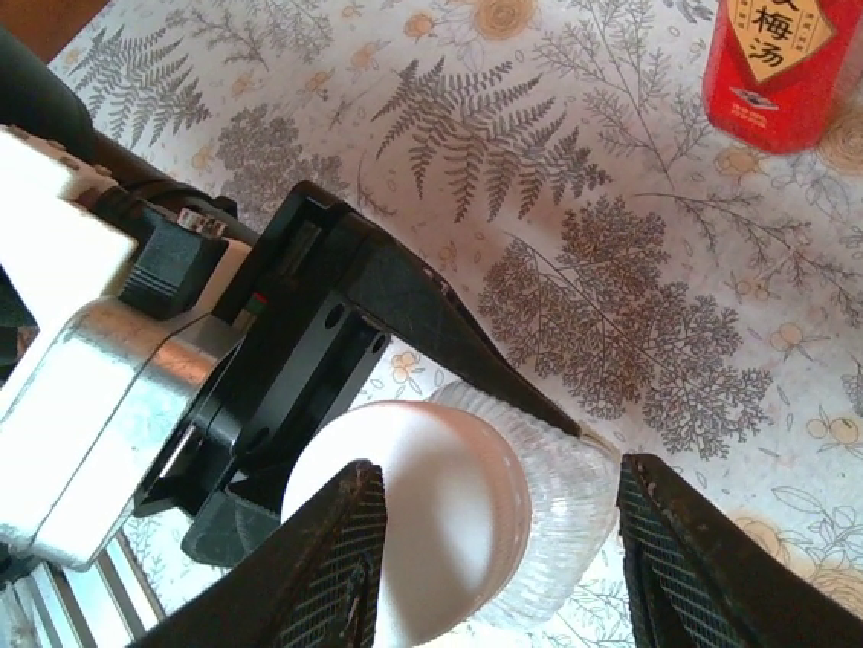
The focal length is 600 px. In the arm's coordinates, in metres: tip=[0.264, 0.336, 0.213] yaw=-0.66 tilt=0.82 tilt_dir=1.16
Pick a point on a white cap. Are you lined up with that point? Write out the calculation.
White cap: at (414, 518)
Going straight down, the gripper lands at: (503, 486)
Offset right in the image ≈ -0.015 m
Offset up in the image ≈ -0.005 m
Image right, in the arm's axes = (cos(yaw), sin(yaw)) = (cos(-0.66), sin(-0.66)) = (0.790, -0.613)
Image up, in the arm's axes = (-sin(yaw), cos(yaw)) = (0.613, 0.790)
Move = offset right * image right + offset up * image up = -0.015 * (0.790, -0.613) + (-0.005) * (0.613, 0.790) = (-0.015, 0.005) m
Goal = tip + move = (0.264, 0.336) + (-0.015, 0.005) = (0.249, 0.341) m
Length of the move = sqrt((-0.015)^2 + 0.005^2) = 0.016 m
Lined up (within 0.02 m)? 0.016 < 0.02, so yes
